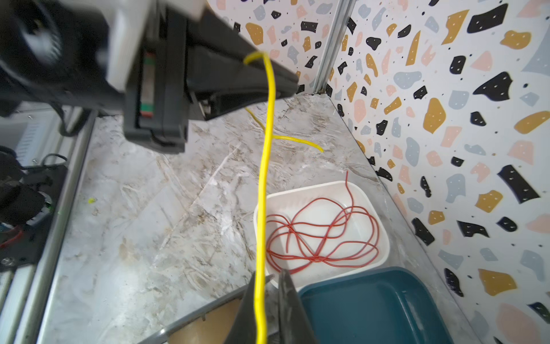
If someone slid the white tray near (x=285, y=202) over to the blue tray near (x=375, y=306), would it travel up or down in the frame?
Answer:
Down
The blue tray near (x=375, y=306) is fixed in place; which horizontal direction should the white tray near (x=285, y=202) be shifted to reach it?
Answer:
Right
